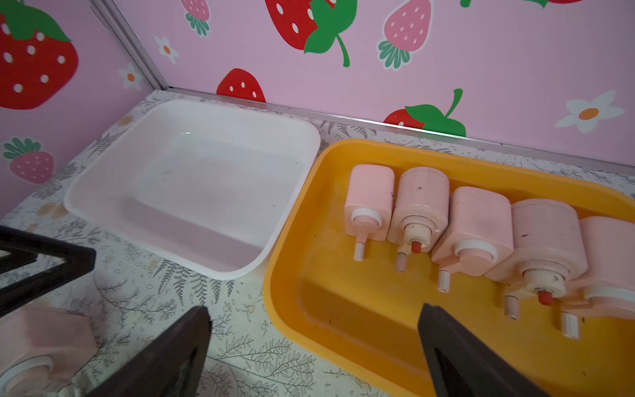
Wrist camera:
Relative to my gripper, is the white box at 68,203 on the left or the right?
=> Left
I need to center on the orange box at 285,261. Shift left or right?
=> Left
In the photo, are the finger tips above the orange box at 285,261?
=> No
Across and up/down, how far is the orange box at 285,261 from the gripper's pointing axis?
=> Left: 3.4 cm, then down: 9.1 cm
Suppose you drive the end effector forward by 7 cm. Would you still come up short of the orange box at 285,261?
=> Yes
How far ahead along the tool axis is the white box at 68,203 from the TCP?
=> 21.8 cm
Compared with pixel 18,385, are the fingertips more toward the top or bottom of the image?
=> Top
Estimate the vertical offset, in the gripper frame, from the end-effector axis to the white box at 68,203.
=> Down: 6.7 cm
